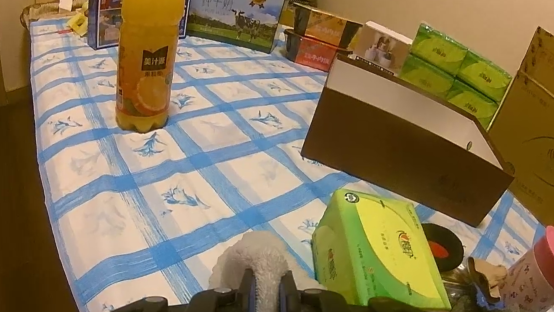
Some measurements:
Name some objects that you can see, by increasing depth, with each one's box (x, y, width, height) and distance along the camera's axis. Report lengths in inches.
large cardboard box: [302, 56, 211, 170], 16.4 in
green tissue pack: [457, 51, 55, 52], 22.9 in
green tissue pack: [410, 23, 58, 53], 24.1 in
green tissue pack: [446, 79, 52, 50], 24.8 in
green tissue pack: [399, 54, 56, 44], 26.0 in
instant noodle bowl: [294, 3, 68, 47], 30.1 in
instant noodle bowl: [285, 29, 67, 43], 32.2 in

